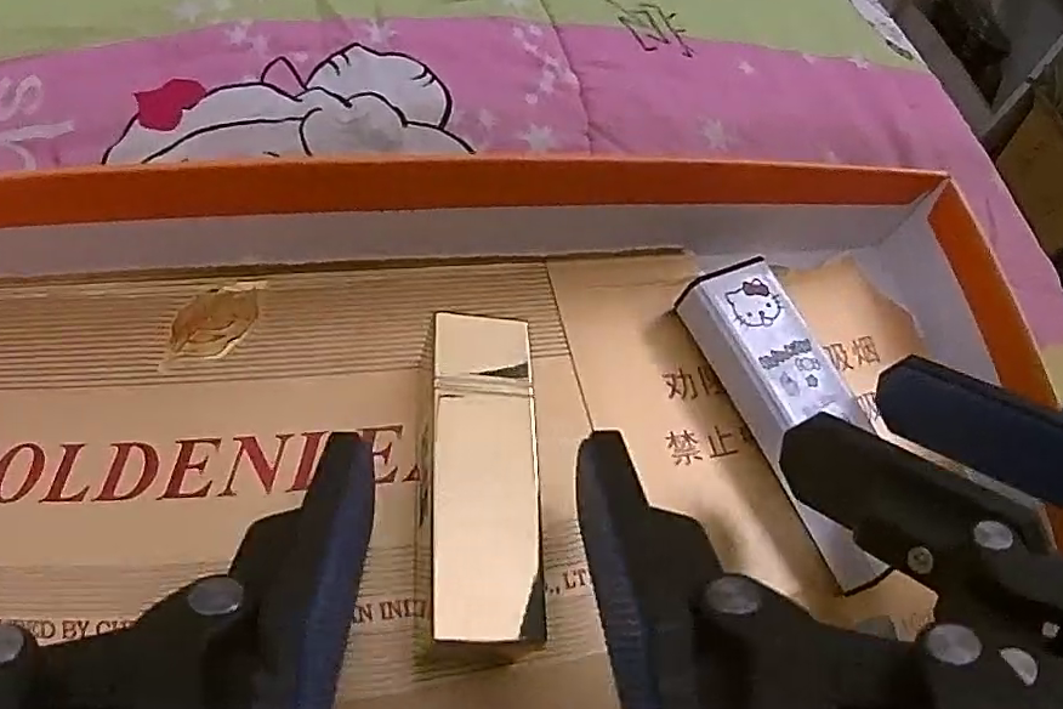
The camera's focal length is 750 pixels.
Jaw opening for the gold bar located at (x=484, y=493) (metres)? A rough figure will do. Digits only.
0.02

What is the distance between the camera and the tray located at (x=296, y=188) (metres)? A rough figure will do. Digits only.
0.13

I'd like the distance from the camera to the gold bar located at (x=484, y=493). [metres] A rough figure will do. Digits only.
0.11

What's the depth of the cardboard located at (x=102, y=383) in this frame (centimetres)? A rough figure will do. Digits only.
13

